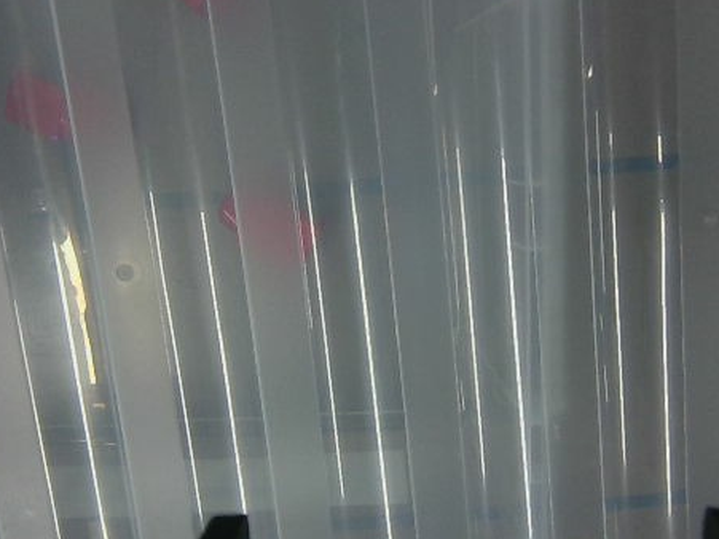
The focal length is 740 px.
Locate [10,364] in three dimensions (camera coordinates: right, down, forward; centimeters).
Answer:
(-15.0, 4.1, 33.2)

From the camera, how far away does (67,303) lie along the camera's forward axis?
32.5 centimetres

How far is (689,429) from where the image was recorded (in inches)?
12.67

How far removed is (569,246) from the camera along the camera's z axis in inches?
12.15

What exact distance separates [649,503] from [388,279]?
15.9 centimetres

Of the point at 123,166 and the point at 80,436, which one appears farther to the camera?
the point at 80,436

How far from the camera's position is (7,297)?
32.6 centimetres

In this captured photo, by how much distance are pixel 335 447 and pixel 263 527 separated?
51mm

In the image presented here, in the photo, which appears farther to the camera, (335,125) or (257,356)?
(257,356)

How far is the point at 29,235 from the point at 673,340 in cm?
27.8

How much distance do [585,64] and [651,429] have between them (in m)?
0.16

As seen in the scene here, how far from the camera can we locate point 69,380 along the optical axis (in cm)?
33.2

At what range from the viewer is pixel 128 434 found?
0.34 m

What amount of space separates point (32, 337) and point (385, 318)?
5.94 inches

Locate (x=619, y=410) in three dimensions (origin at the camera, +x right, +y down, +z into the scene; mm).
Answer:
(116, 63, 322)

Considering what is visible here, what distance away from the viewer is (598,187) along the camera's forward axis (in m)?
0.30

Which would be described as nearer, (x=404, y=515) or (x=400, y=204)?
(x=400, y=204)

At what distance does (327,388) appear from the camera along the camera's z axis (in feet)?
1.07

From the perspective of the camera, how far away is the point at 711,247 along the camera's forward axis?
30.4 cm

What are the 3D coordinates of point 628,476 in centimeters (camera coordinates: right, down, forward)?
(12.3, 9.4, 32.8)

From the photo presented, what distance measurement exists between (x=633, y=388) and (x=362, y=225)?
0.460 ft
